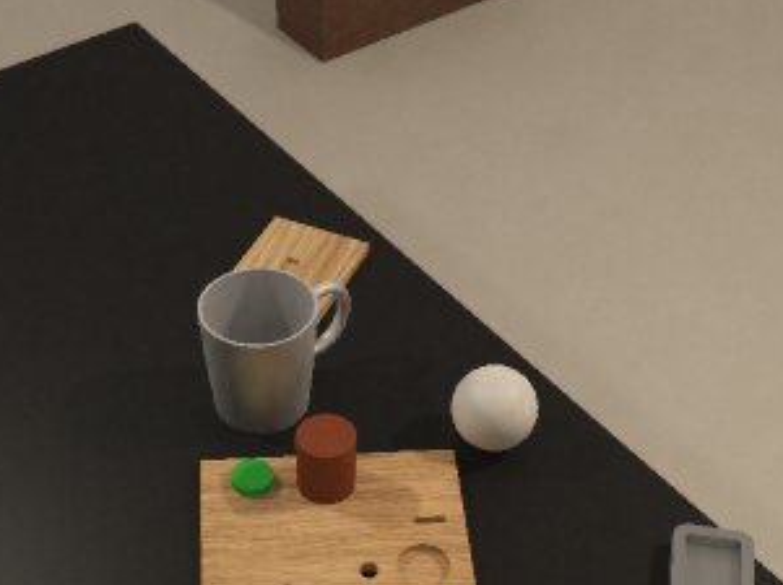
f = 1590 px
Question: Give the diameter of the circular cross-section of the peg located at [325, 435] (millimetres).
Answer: approximately 42 mm

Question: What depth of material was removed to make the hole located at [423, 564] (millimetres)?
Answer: approximately 7 mm

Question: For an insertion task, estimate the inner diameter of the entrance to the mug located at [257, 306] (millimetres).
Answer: approximately 82 mm

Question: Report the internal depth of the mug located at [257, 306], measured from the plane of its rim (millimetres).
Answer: approximately 92 mm

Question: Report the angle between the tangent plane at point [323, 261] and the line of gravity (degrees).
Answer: approximately 90 degrees

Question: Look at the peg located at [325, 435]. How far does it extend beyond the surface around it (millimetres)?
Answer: approximately 49 mm

